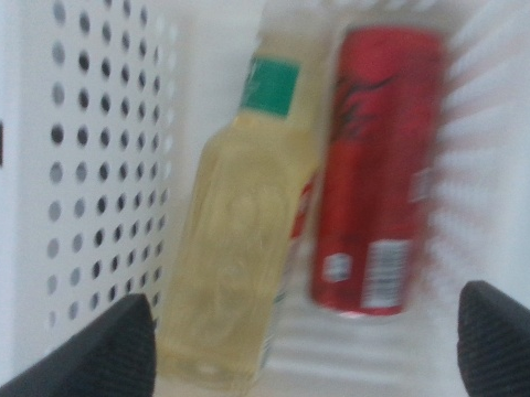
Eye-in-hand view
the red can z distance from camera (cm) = 24.4
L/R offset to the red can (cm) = 3.7 to the right
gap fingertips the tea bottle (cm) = 11.9
